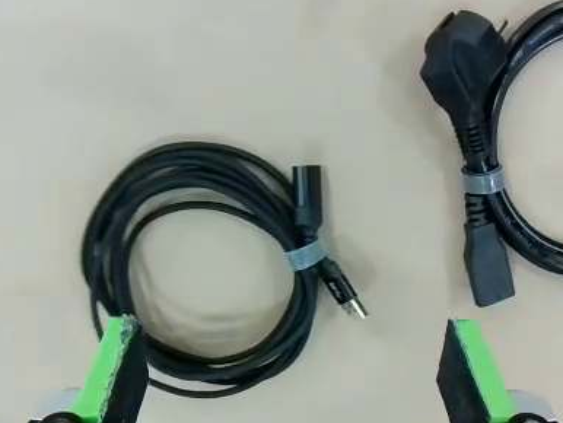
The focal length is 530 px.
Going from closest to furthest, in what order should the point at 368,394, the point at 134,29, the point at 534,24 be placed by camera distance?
the point at 534,24 < the point at 134,29 < the point at 368,394

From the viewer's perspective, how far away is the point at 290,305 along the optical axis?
273 millimetres

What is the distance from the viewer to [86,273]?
0.280 m

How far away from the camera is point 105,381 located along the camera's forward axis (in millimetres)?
109

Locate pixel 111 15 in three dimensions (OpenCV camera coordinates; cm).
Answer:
(-9.1, -10.7, 26.0)

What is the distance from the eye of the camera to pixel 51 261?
299mm

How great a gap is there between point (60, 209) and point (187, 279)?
0.086 meters

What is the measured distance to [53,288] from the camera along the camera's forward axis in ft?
0.996

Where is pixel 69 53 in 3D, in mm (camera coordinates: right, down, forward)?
(-117, -89, 267)

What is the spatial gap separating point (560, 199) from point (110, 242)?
0.813ft

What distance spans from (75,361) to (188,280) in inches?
4.07

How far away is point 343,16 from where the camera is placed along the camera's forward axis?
9.85 inches

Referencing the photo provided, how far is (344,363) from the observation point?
0.976 feet

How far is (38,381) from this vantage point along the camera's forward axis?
12.75 inches

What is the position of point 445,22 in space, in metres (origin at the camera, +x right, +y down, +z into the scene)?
(0.079, -0.091, 0.233)

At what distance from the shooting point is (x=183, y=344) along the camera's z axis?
304 millimetres

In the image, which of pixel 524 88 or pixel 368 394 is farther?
pixel 368 394

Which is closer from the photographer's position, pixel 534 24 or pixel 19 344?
pixel 534 24

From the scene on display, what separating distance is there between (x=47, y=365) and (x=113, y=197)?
139 mm

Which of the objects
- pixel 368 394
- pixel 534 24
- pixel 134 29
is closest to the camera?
pixel 534 24

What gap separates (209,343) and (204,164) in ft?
0.358

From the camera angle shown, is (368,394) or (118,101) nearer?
(118,101)

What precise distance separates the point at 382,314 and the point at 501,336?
74 mm
